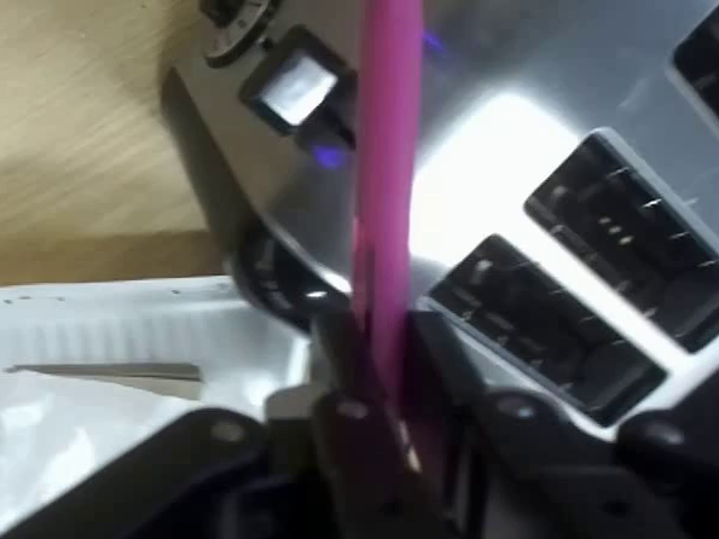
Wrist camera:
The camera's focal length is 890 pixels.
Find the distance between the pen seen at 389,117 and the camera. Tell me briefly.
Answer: Estimated at 15.5cm.
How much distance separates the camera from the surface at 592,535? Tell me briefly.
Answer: Around 9.8cm.
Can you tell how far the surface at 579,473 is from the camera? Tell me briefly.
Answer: About 11.0cm.
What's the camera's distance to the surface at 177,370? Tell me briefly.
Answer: Roughly 47.0cm from the viewpoint.
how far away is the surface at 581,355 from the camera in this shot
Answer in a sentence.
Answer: I'd say 40.3cm.
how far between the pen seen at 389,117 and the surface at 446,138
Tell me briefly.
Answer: Close to 15.8cm.
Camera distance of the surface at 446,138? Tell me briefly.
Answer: Around 31.0cm.
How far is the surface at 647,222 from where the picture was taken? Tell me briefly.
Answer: Maybe 37.1cm.
